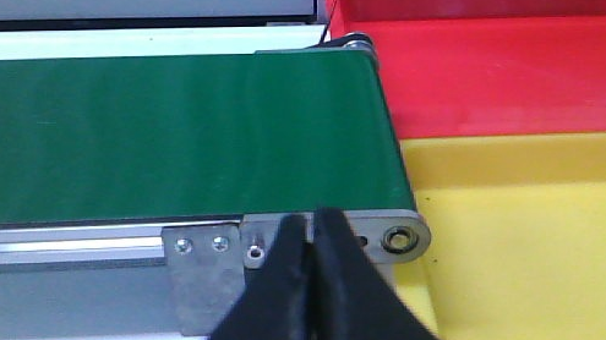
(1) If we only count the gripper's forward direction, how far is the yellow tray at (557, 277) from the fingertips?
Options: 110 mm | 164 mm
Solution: 164 mm
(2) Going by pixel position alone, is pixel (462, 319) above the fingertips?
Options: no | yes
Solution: no
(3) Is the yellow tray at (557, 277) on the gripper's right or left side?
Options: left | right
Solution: right
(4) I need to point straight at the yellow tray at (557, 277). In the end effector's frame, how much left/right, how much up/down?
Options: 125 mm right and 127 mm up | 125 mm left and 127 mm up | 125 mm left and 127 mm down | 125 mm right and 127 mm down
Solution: 125 mm right and 127 mm down
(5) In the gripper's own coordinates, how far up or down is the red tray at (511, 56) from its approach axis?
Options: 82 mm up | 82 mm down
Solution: 82 mm down
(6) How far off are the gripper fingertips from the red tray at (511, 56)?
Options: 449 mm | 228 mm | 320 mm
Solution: 449 mm
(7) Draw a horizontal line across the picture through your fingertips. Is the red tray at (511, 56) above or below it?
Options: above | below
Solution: above
